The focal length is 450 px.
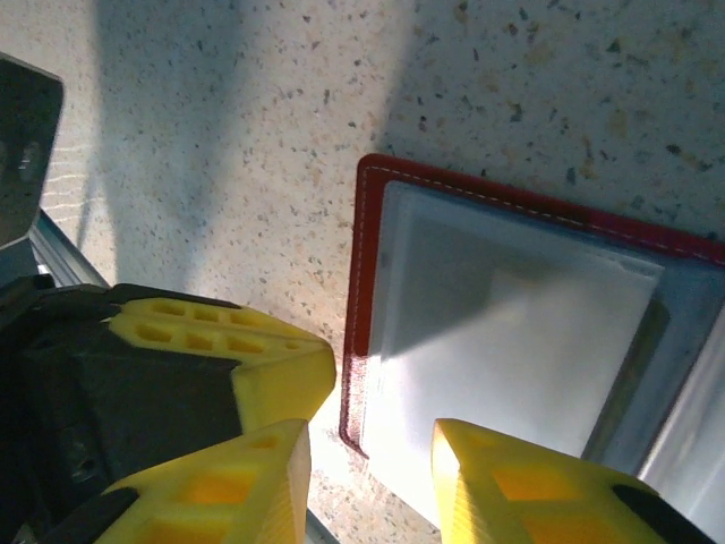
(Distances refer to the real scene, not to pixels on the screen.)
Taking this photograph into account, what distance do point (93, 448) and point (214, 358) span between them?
0.035 m

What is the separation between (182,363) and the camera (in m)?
0.103

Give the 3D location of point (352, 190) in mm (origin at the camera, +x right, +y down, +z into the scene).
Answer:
(-3, -25, 132)

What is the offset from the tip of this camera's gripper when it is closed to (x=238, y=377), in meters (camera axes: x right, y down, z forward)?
(-0.032, -0.010, 0.013)

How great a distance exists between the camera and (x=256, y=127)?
157 mm

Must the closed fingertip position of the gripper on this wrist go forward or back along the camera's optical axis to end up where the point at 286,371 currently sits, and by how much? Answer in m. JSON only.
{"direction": "forward", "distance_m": 0.026}

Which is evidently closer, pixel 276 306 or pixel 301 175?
pixel 301 175

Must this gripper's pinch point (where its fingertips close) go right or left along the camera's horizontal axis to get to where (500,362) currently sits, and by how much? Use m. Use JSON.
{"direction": "right", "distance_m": 0.030}

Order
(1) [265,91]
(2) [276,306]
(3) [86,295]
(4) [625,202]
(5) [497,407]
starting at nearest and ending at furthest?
1. (4) [625,202]
2. (5) [497,407]
3. (3) [86,295]
4. (1) [265,91]
5. (2) [276,306]

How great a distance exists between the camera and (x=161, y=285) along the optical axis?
0.882ft

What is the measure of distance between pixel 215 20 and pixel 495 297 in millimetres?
138

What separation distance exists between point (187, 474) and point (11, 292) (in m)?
0.111

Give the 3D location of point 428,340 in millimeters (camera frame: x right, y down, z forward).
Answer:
(17, 17, 117)

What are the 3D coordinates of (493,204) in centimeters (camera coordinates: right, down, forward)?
(2.9, -1.6, 9.8)

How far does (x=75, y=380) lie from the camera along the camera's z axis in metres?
0.100

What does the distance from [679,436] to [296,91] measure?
0.425 feet

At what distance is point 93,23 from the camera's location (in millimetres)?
231

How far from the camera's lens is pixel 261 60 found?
0.144 meters

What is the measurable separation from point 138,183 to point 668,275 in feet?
0.836

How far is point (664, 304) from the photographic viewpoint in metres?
0.077

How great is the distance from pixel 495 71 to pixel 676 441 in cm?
8.0

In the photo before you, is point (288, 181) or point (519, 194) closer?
point (519, 194)

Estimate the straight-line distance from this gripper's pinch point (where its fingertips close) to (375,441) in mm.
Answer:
61

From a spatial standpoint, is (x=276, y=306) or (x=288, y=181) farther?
(x=276, y=306)

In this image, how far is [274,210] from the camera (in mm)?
163

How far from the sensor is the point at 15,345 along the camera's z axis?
102 mm

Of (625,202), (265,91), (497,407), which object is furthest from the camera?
(265,91)
